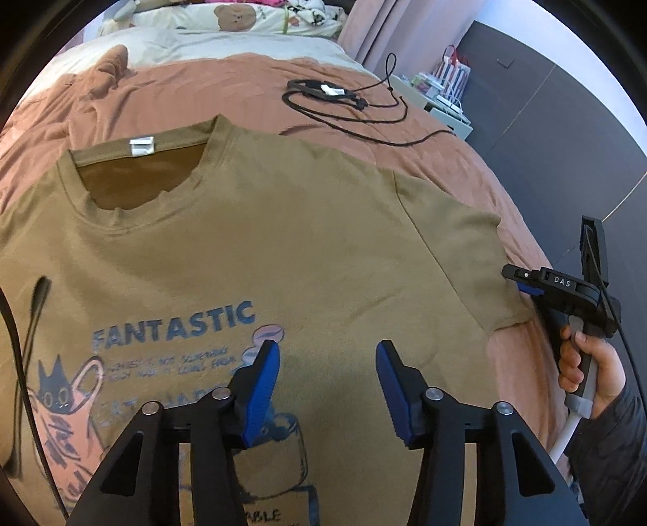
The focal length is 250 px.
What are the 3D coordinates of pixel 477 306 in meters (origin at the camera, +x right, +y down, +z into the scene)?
(0.147, 0.026, 0.208)

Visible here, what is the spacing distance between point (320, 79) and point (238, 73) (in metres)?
0.157

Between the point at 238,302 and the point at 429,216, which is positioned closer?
the point at 238,302

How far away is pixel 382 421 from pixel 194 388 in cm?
11.2

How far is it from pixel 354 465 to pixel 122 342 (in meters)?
0.156

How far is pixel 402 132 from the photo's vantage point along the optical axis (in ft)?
1.071

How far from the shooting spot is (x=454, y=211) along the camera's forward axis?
0.279 m

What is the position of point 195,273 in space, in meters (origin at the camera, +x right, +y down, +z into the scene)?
(-0.086, -0.004, 0.149)

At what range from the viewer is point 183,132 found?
0.189m

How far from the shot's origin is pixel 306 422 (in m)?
0.125

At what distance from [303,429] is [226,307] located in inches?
3.41

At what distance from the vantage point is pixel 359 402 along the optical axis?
0.446ft

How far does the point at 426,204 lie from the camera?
26.2cm

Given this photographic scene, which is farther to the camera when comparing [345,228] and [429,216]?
[429,216]

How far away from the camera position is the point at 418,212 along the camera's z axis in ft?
0.819

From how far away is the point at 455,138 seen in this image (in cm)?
38.7

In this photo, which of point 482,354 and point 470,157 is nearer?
point 482,354

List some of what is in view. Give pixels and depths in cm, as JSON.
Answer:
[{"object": "olive shirt", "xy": [291, 242], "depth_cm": 18.2}, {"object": "bed", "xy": [227, 89], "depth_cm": 25.5}]
